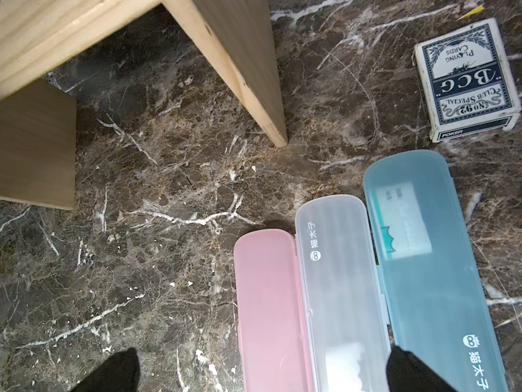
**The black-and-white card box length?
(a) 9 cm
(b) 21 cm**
a

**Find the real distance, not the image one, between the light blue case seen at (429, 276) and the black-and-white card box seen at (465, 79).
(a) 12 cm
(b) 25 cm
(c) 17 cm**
c

